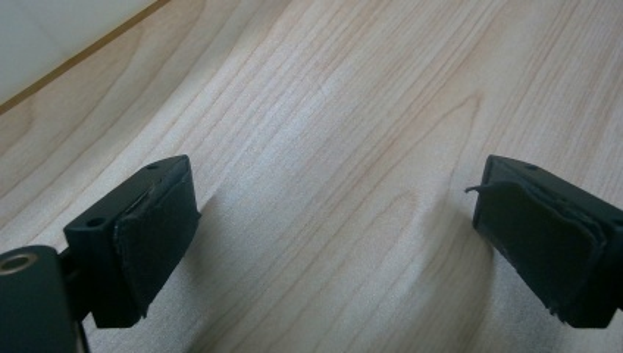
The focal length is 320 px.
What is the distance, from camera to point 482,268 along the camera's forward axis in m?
0.09

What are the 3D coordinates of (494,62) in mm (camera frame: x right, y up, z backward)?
(72, 45, -125)

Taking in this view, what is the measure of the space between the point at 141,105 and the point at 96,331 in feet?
0.25

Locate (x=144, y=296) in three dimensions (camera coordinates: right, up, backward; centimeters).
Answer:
(-3.5, -2.5, -6.6)

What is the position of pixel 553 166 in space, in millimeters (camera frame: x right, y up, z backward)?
(82, 3, -107)

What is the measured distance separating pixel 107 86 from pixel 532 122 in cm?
15.8

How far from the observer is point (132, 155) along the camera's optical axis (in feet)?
0.36

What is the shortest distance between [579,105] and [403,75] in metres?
0.07

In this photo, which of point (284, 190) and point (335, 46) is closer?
point (284, 190)

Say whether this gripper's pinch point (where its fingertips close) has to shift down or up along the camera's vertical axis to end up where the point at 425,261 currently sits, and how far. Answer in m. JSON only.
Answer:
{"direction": "down", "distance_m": 0.023}

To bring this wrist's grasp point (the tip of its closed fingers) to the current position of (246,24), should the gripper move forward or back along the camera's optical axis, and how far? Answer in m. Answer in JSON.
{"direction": "forward", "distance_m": 0.021}

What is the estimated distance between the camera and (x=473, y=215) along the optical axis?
0.328 ft

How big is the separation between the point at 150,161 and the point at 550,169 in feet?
0.45

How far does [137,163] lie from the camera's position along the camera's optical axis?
107mm

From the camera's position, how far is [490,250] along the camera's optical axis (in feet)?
0.32

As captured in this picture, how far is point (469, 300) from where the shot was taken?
9.0 cm

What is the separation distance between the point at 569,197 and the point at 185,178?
0.09 m

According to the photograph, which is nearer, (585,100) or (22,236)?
(22,236)

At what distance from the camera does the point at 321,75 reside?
0.12 meters

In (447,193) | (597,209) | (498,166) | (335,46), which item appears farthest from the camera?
(335,46)

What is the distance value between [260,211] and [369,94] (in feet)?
0.19

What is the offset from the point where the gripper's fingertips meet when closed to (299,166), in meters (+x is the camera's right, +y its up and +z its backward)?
(-0.014, 0.005, 0.005)

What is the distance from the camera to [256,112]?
0.379 feet

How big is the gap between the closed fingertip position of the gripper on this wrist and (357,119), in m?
0.02

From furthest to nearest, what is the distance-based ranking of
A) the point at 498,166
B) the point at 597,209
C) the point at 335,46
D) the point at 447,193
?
1. the point at 335,46
2. the point at 447,193
3. the point at 498,166
4. the point at 597,209

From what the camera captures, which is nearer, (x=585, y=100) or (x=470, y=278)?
(x=470, y=278)

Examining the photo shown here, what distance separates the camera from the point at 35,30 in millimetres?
107
